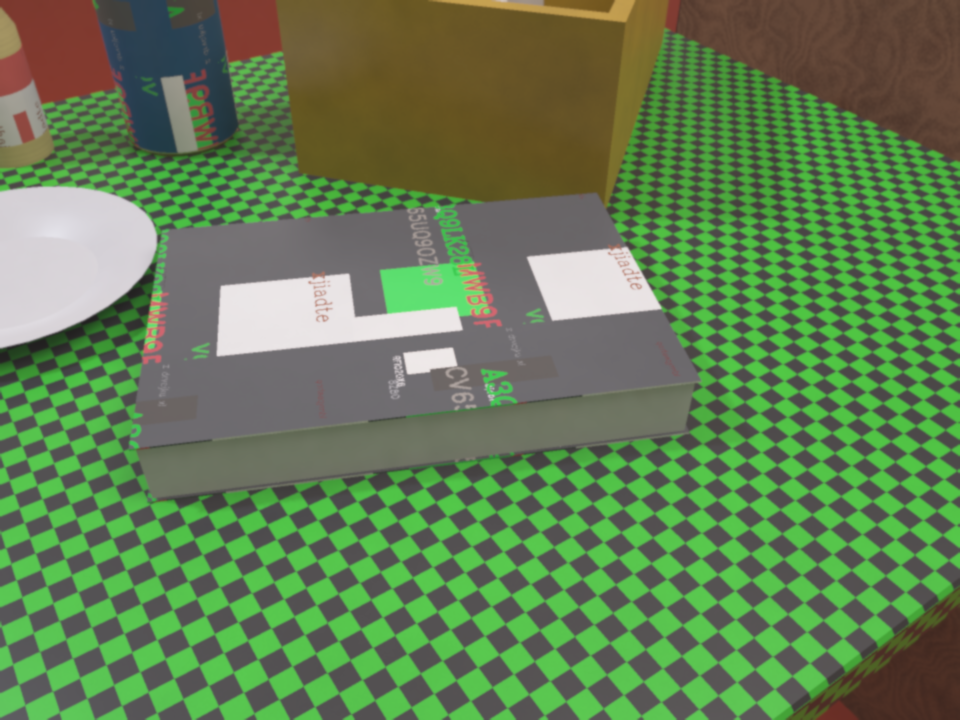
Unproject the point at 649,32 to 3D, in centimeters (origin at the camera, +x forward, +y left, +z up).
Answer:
(61.8, -11.7, 22.7)

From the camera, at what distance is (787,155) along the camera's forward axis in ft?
2.001

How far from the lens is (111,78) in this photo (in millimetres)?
2644

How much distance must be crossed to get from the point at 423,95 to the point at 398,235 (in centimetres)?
10.6

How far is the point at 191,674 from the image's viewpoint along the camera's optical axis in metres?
0.312

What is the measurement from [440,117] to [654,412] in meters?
0.237

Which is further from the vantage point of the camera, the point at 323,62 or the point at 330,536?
the point at 323,62

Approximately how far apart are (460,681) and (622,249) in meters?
0.240

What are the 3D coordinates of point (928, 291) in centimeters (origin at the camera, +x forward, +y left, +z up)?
(49.1, -24.7, 3.8)

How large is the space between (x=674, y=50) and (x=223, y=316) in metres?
0.499

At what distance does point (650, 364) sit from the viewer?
1.286ft

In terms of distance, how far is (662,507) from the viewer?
0.372 m

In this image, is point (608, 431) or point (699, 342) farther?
point (699, 342)

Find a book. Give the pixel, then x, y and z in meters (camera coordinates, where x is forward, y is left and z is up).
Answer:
(398, 345), at (0.400, 0.036, 0.006)

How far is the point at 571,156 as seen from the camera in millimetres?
522

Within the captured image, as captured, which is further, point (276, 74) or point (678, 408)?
point (276, 74)

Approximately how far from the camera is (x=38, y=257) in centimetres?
49.9

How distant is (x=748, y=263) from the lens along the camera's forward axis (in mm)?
510
